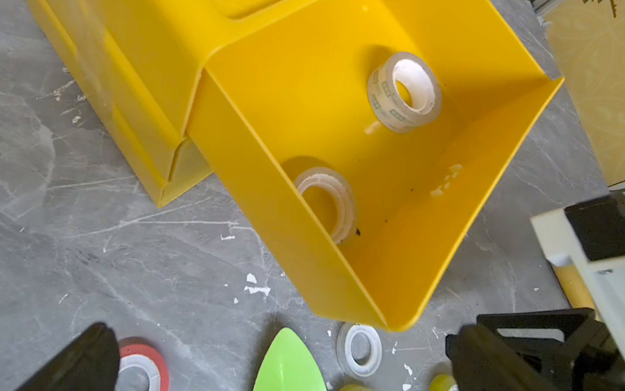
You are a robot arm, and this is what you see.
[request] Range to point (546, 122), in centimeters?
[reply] 59.3 centimeters
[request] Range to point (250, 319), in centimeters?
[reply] 31.7 centimeters
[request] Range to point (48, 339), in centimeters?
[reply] 25.0 centimeters
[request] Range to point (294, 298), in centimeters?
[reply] 33.9 centimeters
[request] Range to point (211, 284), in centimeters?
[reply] 30.9 centimeters
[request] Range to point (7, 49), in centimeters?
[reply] 27.2 centimeters
